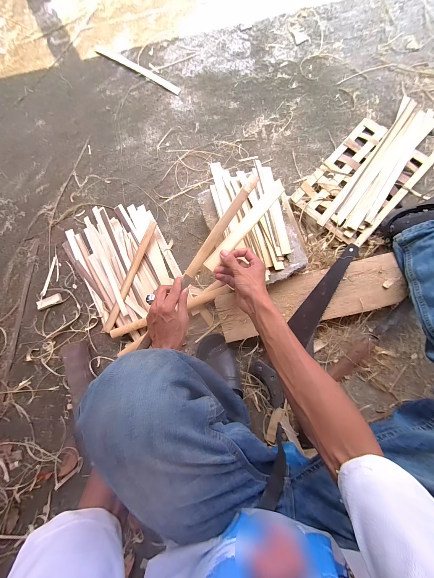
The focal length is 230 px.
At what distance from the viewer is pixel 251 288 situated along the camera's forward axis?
15.90 inches

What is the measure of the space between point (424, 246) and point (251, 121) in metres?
0.58

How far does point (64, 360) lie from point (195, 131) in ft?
2.52

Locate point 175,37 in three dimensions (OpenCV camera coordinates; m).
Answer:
(-0.136, -0.826, 0.749)

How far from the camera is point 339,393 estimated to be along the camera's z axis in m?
0.31

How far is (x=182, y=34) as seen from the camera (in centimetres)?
74.6

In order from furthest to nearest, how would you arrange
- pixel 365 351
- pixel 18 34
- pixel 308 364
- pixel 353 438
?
pixel 18 34
pixel 365 351
pixel 308 364
pixel 353 438

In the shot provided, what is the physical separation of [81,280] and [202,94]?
2.269ft

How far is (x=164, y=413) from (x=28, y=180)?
898 millimetres

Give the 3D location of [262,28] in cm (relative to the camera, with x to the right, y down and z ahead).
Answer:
(14.5, -82.7, 72.3)

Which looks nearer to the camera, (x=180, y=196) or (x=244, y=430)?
(x=244, y=430)

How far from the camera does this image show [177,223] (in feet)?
2.25

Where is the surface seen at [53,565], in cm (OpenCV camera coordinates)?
(-16.1, 27.2, 22.4)

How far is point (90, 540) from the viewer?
0.814ft

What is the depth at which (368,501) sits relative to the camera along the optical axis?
0.23 m

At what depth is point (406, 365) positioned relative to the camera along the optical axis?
583 mm

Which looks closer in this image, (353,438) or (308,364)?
(353,438)

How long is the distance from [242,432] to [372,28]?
1.14 m

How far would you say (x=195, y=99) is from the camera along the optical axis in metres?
0.72

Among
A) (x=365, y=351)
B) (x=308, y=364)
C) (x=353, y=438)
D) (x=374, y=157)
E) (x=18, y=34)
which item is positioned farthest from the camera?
(x=18, y=34)

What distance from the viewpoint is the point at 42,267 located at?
70.6cm

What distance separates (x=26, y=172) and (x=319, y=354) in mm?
1052
